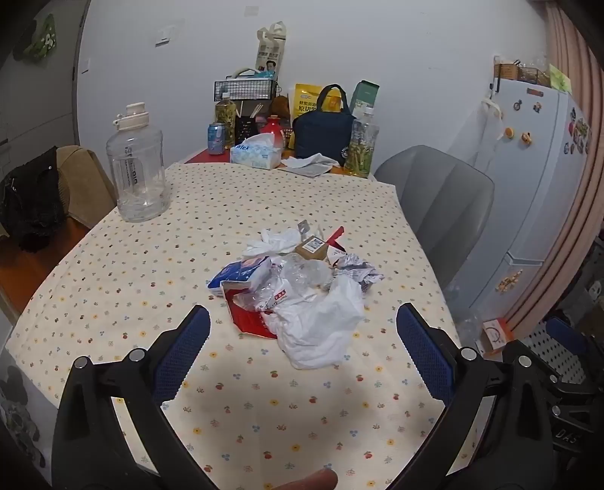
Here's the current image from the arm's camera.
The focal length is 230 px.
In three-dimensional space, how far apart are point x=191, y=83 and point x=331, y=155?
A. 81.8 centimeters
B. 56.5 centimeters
A

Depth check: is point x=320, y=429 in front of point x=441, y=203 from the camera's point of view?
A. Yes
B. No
A

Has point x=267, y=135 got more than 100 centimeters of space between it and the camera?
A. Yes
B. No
B

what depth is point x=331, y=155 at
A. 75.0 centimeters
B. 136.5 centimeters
A

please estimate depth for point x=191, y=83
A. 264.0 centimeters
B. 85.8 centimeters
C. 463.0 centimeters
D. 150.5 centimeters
B

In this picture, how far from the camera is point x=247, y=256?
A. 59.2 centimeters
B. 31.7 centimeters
B

